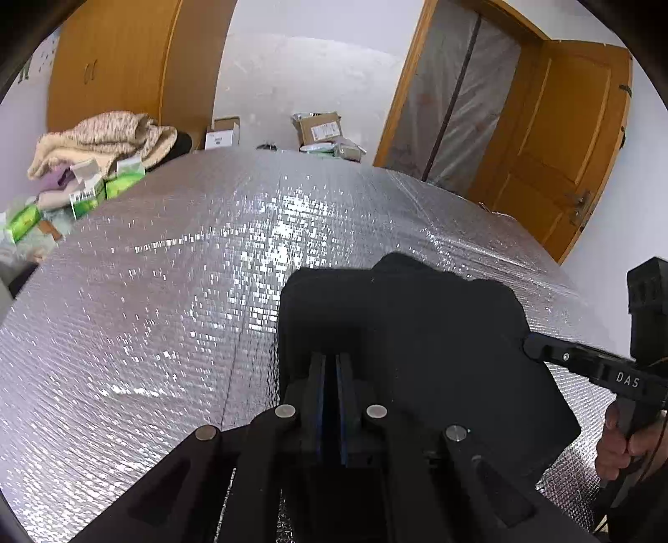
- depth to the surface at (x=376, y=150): 127 centimetres
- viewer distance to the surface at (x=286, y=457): 6 centimetres
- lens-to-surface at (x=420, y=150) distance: 147 centimetres
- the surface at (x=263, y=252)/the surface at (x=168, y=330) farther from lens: the surface at (x=263, y=252)
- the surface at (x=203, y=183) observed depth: 31 centimetres
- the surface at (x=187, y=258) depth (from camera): 20 centimetres
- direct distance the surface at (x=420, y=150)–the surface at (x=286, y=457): 183 centimetres
